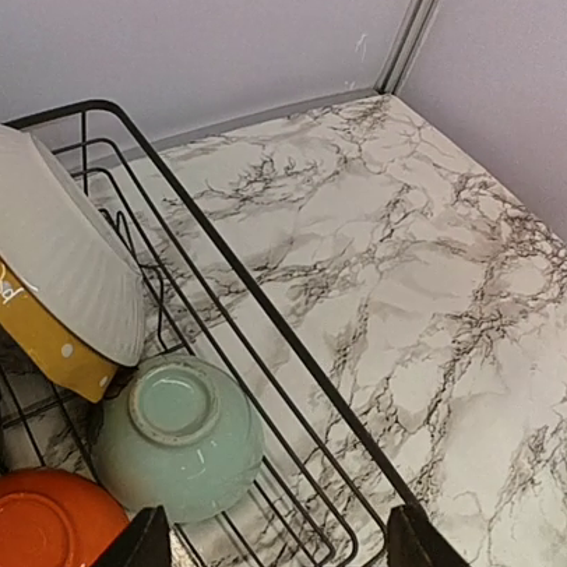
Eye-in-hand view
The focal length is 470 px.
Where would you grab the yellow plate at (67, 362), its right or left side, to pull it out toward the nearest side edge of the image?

Left

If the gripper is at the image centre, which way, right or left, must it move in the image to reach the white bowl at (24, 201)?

Left

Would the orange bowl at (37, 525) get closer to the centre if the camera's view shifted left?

Yes

